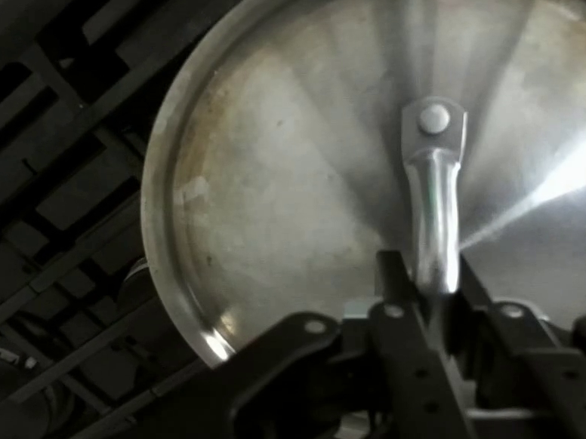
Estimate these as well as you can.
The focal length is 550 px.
**What's the length of the vector from the round steel lid at x=288, y=177 to pixel x=481, y=47?**
2.9 inches

**Guess how far the round steel lid at x=288, y=177 is from the lens.**
7.4 inches

**How far into the scene is pixel x=36, y=308, counting from the camera?**
15.3 inches

**Is pixel x=47, y=4 farther from the camera than pixel x=479, y=394, or is it the other way around?**
pixel x=47, y=4

**Give the depth of pixel x=411, y=121 relative to the camera.**
6.7 inches

